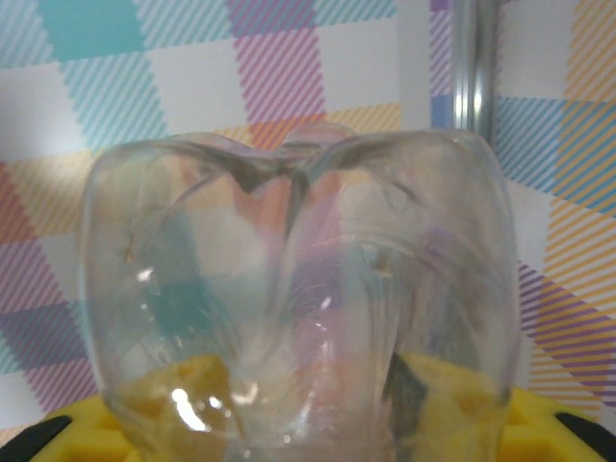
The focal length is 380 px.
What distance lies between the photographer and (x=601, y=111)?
299mm

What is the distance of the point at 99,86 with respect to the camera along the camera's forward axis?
38.4cm

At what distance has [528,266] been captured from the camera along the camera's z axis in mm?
413

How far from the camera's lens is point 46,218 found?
42.5 cm

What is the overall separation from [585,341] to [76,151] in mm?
546

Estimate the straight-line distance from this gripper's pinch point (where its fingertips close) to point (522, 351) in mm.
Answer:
455

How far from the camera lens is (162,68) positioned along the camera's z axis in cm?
38.7

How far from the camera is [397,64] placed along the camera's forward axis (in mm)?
420

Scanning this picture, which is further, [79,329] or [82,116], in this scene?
[79,329]

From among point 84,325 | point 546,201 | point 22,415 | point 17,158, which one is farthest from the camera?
point 22,415

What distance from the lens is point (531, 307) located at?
16.52 inches

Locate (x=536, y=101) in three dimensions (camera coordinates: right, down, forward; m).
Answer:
(0.225, -0.126, 0.362)

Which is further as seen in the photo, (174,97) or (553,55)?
(174,97)

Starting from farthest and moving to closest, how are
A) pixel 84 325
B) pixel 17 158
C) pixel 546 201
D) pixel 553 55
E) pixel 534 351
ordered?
pixel 84 325 → pixel 534 351 → pixel 17 158 → pixel 546 201 → pixel 553 55

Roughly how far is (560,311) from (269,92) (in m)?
0.378

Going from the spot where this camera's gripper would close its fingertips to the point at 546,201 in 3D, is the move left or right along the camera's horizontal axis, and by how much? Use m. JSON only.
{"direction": "right", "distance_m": 0.239}

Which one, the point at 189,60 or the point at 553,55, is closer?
the point at 553,55

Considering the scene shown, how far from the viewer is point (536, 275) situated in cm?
40.3

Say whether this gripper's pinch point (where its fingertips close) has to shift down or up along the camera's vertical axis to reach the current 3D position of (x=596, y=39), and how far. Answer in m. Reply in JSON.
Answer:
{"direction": "up", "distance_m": 0.186}

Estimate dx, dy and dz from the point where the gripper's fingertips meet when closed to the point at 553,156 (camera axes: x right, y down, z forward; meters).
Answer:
(0.234, -0.106, 0.260)

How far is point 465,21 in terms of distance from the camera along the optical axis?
15.69 inches

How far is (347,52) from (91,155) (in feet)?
0.982

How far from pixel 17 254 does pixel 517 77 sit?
582 mm

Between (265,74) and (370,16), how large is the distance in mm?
126

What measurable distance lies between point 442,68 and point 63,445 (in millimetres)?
473

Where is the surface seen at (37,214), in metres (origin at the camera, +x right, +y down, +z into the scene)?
(-0.300, -0.020, 0.421)

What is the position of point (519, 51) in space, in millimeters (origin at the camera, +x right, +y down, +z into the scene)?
(215, -180, 374)
